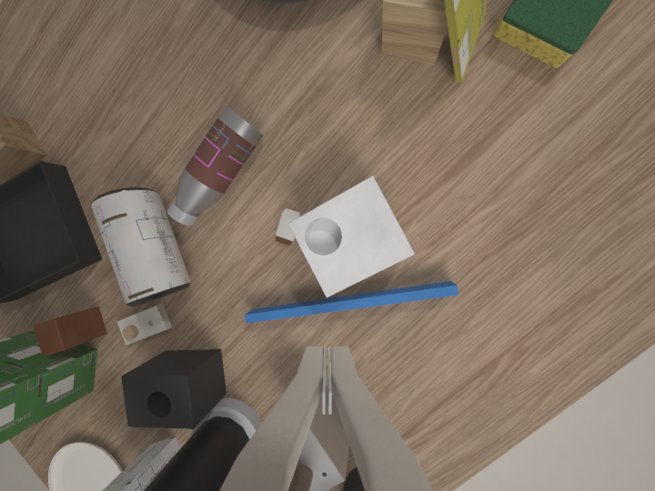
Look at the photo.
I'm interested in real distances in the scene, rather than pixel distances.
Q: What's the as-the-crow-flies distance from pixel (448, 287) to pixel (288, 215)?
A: ~7 inches.
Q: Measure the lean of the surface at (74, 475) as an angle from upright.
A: ~90 deg.
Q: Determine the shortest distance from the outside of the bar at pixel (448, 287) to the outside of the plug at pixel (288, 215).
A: ~3 inches.
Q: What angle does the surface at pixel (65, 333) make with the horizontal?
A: ~90 deg.
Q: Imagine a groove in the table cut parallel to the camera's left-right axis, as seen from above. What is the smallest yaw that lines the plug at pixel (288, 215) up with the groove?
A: ~71 deg.
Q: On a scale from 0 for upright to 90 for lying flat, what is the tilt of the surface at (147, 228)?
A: ~31 deg.
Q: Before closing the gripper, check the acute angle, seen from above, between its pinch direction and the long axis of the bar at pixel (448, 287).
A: ~11 deg.
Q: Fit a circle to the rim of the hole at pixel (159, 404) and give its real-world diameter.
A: ~1 inch.
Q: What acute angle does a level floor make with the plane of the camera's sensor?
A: ~11 deg.
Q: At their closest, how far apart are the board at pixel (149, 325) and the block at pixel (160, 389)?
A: ~1 inch.
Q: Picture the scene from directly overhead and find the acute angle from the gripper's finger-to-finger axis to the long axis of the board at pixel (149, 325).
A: ~22 deg.
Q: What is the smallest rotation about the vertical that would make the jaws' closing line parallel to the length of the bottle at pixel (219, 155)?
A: ~52 deg.
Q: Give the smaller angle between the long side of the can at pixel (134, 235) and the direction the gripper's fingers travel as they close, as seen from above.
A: ~70 deg.
